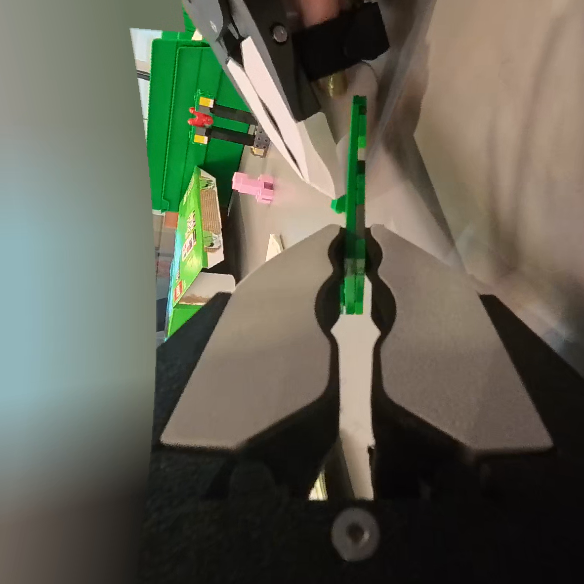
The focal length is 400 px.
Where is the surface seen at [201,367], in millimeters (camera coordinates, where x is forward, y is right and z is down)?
(82, -17, 14)

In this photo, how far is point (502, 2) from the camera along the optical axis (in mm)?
122

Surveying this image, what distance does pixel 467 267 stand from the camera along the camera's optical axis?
135mm

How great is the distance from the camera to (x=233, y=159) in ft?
1.988

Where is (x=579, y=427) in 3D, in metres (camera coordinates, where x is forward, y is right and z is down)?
(0.062, 0.048, 0.022)

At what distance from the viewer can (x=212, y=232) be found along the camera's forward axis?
502mm

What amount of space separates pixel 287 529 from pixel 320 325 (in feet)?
0.138

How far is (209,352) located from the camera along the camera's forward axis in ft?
0.277

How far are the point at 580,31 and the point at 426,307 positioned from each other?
0.298ft

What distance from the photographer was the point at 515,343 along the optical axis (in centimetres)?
7.7

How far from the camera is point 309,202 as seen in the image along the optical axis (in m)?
0.303

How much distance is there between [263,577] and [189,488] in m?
0.018

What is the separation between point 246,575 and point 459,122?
151 mm

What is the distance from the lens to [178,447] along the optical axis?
0.228ft

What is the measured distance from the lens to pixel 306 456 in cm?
7.6

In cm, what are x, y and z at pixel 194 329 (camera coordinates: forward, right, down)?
(9.0, -2.0, 0.7)
